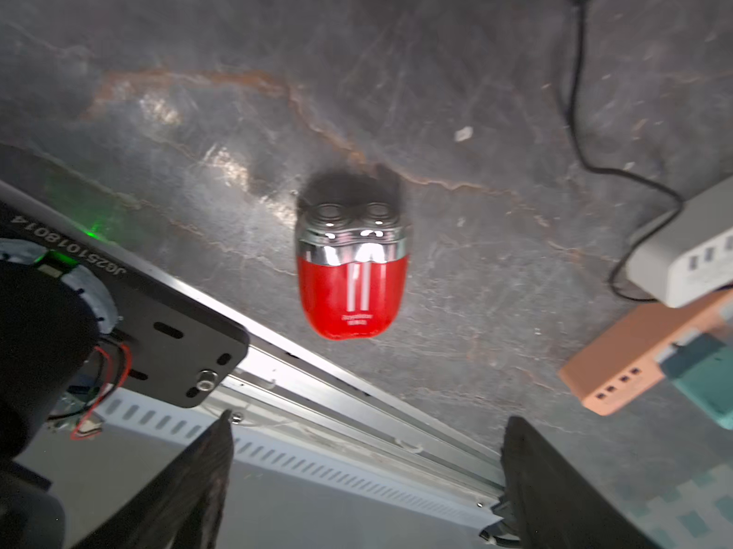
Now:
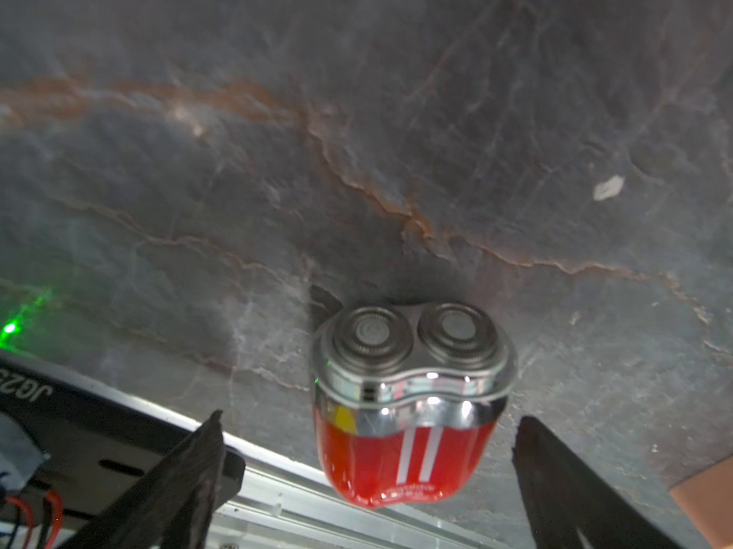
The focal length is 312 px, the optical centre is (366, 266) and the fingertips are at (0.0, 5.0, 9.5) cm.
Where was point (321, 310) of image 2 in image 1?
[299, 211]
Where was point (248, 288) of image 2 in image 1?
[255, 197]
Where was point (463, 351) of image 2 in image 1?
[381, 219]
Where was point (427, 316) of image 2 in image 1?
[361, 208]
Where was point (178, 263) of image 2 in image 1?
[213, 178]
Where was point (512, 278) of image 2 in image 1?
[416, 192]
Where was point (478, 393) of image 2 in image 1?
[392, 239]
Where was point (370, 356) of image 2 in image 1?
[327, 220]
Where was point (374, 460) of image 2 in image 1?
[331, 287]
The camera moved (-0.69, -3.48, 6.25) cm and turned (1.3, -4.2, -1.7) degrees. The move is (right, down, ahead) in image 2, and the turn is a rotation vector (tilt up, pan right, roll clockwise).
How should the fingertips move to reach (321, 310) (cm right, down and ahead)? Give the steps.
Match in image 1: (299, 211)
Lens distortion: small, but non-square pixels can throw off triangulation
Depth ≈ 9.6 cm
Right of the camera = (x - centre x) · depth / focal length = (321 - 366) · 9.6 / 312 = -1.4 cm
Down from the camera = (y - centre y) · depth / focal length = (310 - 266) · 9.6 / 312 = 1.4 cm
From the fingertips = (right, down, depth) - fingertips = (-1.4, 1.4, 9.6) - (0.0, 5.0, 9.5) = (-1.4, -3.6, 0.1) cm
Between the fingers? no
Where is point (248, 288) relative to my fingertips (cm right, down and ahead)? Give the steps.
Match in image 1: (255, 197)
Lens distortion: small, but non-square pixels can throw off triangulation
Depth ≈ 9.0 cm
Right of the camera = (x - centre x) · depth / focal length = (248 - 366) · 9.0 / 312 = -3.4 cm
Down from the camera = (y - centre y) · depth / focal length = (288 - 266) · 9.0 / 312 = 0.6 cm
From the fingertips = (right, down, depth) - fingertips = (-3.4, 0.6, 9.0) - (0.0, 5.0, 9.5) = (-3.4, -4.4, -0.5) cm
Between the fingers? no
